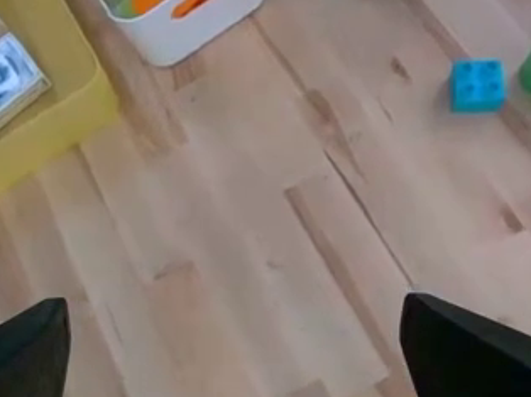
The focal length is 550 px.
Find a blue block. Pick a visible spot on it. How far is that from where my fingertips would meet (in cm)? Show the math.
Where the fingertips would meet: pixel (250, 325), depth ≈ 10.9 cm
Blue block: pixel (479, 93), depth ≈ 39.1 cm
Ahead = object depth - fingertip depth = 39.1 - 10.9 = 28.2 cm
Right of the fingertips ≈ 19.2 cm
Down from the fingertips ≈ -11.7 cm
Straight-line distance = √(ahead² + right² + down²) = √(28.2² + 19.2² + (-11.7)²) = 36.1 cm
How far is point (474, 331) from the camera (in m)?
0.085
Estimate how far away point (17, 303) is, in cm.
46.3
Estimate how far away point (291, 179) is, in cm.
43.1
